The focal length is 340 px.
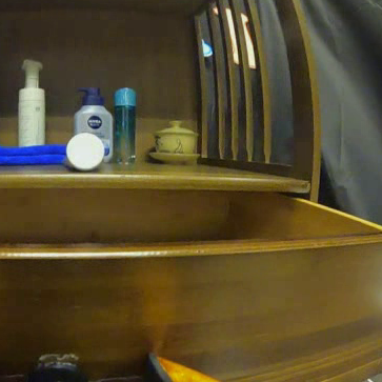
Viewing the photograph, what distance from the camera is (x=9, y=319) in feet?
0.36

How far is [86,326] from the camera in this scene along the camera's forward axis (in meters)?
0.12

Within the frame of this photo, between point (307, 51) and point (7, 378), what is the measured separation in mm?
421

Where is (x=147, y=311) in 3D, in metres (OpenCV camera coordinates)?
(-0.016, 0.055, 0.132)

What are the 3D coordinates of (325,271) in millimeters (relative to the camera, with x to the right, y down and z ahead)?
(73, 44, 166)

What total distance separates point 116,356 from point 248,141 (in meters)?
0.42

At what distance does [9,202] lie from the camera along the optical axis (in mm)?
365

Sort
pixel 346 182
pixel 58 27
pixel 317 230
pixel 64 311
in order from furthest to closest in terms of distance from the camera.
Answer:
pixel 346 182 > pixel 58 27 > pixel 317 230 > pixel 64 311

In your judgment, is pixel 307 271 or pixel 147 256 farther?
pixel 307 271

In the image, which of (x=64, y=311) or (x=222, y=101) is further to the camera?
(x=222, y=101)

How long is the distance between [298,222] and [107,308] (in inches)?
9.86

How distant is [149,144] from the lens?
654mm

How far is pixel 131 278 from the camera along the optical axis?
0.413 feet

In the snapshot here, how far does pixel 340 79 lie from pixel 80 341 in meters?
1.23

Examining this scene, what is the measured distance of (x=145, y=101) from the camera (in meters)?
0.64

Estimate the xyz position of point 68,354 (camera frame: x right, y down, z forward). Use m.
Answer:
(-0.047, 0.079, 0.122)

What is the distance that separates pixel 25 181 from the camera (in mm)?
264

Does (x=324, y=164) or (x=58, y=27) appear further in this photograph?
(x=324, y=164)

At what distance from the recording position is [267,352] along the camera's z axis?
0.16 m

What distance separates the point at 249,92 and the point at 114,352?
455 millimetres

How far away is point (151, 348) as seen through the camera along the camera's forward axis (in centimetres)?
13.6

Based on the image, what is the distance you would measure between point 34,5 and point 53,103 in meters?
0.24

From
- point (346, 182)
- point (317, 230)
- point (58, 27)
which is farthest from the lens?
point (346, 182)
